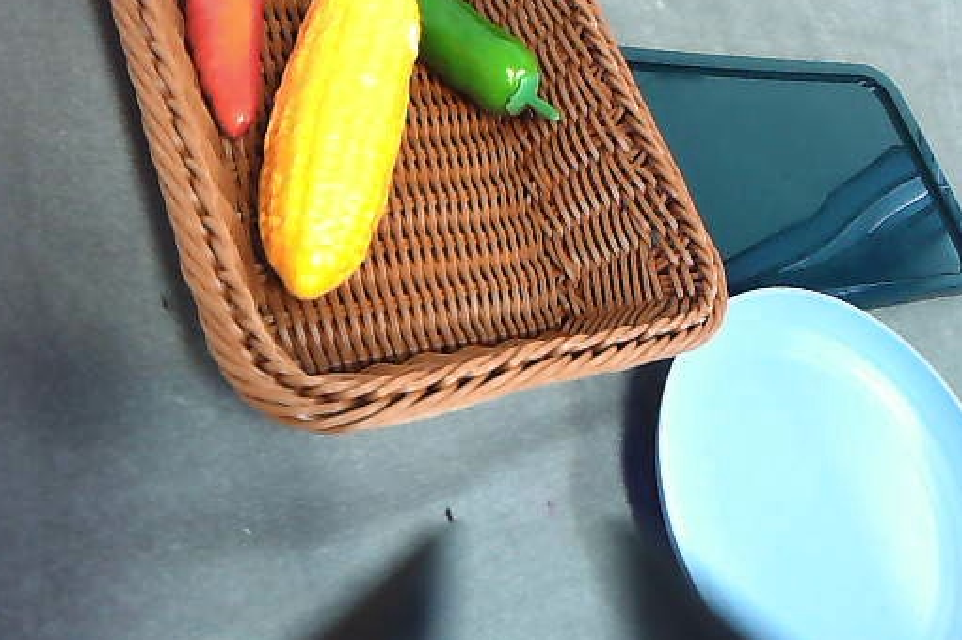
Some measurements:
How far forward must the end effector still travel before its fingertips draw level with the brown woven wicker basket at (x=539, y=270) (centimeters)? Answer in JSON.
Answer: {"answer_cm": 24.9}
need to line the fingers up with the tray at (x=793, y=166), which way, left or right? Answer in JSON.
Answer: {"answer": "right"}
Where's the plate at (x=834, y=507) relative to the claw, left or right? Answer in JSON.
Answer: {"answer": "right"}
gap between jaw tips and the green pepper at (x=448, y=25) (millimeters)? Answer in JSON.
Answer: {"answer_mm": 296}
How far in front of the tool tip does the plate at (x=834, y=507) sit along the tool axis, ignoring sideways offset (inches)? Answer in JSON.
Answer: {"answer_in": 9.4}
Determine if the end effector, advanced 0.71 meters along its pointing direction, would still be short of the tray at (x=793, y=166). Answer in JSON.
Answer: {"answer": false}
